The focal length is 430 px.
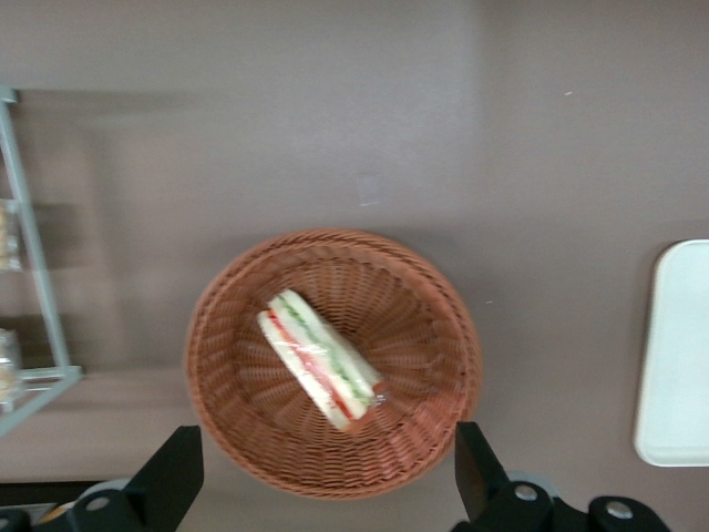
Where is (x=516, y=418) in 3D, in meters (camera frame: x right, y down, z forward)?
(0.186, 0.171, 0.501)

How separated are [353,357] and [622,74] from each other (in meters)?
0.379

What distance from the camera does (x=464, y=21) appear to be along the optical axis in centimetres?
41.5

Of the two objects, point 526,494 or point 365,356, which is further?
point 365,356

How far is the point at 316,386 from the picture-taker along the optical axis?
1.262 feet

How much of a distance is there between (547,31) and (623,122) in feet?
0.386

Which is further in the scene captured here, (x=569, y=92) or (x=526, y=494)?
(x=569, y=92)

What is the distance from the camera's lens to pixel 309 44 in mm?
425

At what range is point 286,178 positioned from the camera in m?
0.453

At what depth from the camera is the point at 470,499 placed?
12.6 cm

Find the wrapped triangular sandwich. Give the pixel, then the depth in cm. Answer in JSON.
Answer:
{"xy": [319, 360], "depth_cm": 39.1}

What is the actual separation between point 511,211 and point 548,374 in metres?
0.193

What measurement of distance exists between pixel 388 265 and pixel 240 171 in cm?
18.5

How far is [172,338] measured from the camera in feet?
1.627

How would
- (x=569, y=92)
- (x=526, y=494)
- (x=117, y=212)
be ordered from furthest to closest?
(x=117, y=212), (x=569, y=92), (x=526, y=494)

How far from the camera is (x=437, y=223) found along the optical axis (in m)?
0.457

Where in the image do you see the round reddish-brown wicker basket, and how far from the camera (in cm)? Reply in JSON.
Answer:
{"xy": [233, 410], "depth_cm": 47.4}

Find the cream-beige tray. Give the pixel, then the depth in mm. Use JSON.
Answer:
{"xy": [675, 356], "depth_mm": 474}

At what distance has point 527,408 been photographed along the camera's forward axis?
498 mm

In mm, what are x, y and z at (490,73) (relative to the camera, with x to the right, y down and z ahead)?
(131, -197, 424)
